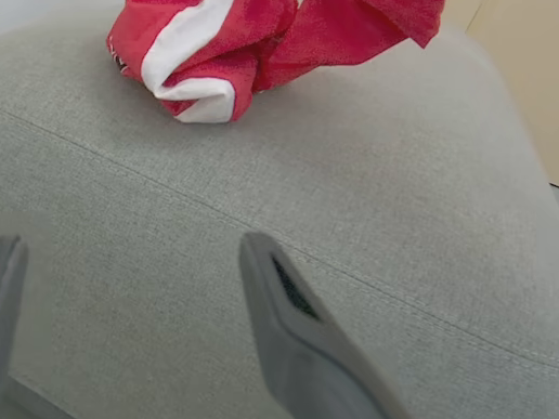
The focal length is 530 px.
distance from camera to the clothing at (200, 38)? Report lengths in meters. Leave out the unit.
0.344
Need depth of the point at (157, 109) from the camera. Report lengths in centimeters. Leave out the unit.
38.1
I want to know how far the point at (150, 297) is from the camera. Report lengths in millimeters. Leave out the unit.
343
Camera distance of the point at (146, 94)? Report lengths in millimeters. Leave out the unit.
390
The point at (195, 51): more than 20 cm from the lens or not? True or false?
true
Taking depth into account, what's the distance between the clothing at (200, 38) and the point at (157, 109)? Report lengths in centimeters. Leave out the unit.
6.5
